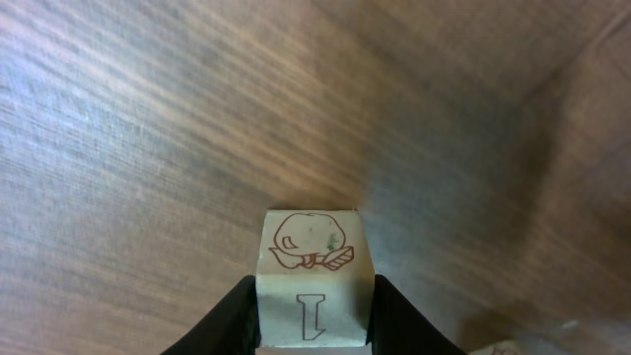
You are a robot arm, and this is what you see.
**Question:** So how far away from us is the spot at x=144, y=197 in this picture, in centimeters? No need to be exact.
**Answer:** 10cm.

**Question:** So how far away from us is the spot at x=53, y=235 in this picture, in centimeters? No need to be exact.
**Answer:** 11cm.

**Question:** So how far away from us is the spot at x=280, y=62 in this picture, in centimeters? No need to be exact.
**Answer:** 8cm.

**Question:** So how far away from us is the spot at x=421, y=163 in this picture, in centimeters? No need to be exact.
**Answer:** 10cm.

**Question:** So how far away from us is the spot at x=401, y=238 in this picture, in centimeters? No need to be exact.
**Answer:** 11cm.

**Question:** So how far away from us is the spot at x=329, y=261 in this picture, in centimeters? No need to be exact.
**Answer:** 9cm.

